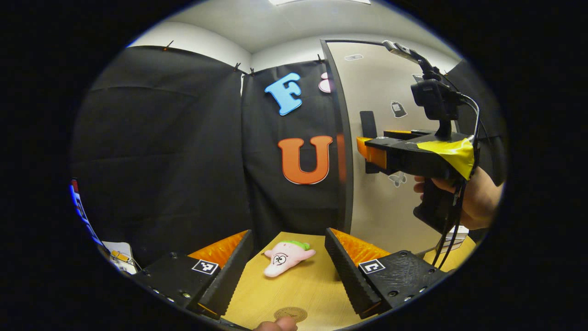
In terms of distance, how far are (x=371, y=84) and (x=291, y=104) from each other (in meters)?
0.63

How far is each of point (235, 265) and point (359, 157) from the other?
0.954 ft

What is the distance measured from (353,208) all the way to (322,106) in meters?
0.68

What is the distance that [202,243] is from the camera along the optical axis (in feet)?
2.01

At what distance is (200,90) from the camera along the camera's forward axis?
0.60 meters

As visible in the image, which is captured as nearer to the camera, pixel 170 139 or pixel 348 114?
pixel 348 114

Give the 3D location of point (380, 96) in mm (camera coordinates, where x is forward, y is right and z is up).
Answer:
(248, 193, 177)

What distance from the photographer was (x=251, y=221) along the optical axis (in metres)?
0.84

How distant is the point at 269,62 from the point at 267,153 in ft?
2.73

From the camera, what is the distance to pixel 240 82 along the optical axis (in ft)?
2.64

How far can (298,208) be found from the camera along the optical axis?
78.8cm

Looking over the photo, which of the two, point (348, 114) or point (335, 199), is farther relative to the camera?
point (335, 199)

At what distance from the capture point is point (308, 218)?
2.541ft

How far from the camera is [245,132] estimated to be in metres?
0.84

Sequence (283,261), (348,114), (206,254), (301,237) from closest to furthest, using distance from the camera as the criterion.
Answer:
1. (206,254)
2. (348,114)
3. (283,261)
4. (301,237)

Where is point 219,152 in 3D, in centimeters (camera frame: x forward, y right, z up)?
(72.4, -39.9, 9.2)

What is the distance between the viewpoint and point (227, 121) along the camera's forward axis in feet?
2.47

